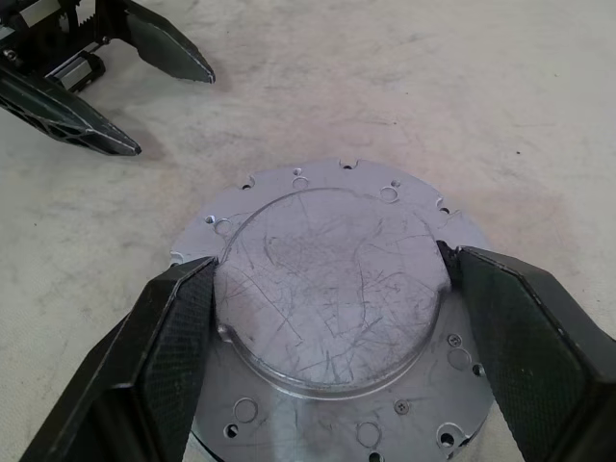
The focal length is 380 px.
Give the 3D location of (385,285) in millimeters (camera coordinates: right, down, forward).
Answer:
(20, 13, 93)

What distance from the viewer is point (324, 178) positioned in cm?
11.7

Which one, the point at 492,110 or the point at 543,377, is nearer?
the point at 543,377

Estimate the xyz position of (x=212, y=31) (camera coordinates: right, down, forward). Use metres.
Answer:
(-0.055, -0.120, 0.228)

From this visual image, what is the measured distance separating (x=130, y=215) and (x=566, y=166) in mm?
180

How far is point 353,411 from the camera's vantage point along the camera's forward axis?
80 millimetres

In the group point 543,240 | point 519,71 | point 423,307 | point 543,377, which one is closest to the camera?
point 543,377

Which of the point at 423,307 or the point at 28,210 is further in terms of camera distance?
the point at 28,210

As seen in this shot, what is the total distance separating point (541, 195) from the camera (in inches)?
5.85

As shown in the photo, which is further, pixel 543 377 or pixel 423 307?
pixel 423 307

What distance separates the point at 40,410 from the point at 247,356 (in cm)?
7.5

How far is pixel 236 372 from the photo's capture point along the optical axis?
0.087 m

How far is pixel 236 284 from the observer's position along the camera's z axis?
0.096 meters

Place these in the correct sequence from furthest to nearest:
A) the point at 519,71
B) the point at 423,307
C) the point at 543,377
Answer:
1. the point at 519,71
2. the point at 423,307
3. the point at 543,377

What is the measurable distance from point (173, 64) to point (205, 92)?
2.1 centimetres

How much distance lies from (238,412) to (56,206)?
128 millimetres

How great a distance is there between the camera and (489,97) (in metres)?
0.182

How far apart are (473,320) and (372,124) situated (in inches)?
4.46

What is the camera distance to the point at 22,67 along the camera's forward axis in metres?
0.172

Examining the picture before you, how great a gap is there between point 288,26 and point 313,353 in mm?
205

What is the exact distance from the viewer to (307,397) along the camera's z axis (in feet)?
0.269

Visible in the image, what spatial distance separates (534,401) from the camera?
0.215 feet

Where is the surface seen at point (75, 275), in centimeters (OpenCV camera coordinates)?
(-8.4, 1.6, 13.9)
